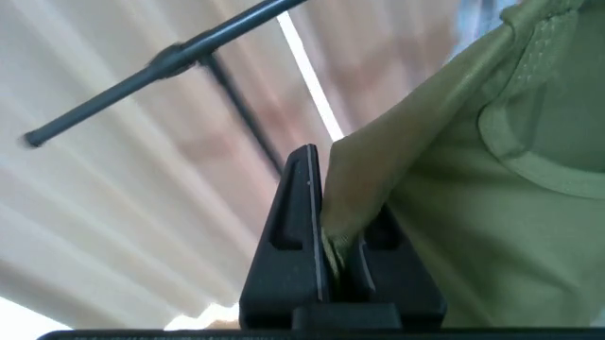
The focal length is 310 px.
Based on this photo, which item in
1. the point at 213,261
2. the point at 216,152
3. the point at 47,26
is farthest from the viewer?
the point at 213,261

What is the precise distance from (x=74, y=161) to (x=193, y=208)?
0.311 m

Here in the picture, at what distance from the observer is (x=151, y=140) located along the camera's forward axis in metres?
0.733

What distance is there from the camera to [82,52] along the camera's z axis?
57.6 centimetres

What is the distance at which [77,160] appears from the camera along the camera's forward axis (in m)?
0.736

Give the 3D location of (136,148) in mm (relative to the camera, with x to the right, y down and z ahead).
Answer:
(-393, -52, 743)

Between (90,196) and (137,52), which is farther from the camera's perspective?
(90,196)

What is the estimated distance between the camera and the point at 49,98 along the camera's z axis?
0.635 meters

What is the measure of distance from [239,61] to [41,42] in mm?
358

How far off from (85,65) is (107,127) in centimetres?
15.5

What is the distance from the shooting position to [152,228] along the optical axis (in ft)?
2.996

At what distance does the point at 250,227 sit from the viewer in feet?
3.270

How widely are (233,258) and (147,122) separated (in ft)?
1.899

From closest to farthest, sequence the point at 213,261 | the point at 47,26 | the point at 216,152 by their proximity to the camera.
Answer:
the point at 47,26
the point at 216,152
the point at 213,261

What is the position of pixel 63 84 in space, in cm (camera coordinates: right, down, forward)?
(-47.3, -17.3, 61.4)

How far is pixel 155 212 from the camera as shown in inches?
34.57

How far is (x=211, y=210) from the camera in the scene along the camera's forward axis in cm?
90.9

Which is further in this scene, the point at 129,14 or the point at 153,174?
the point at 153,174

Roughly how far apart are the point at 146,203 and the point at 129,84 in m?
0.562

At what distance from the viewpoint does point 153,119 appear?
0.699m

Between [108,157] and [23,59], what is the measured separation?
252 mm

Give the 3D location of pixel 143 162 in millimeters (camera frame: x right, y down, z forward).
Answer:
(-391, -18, 771)
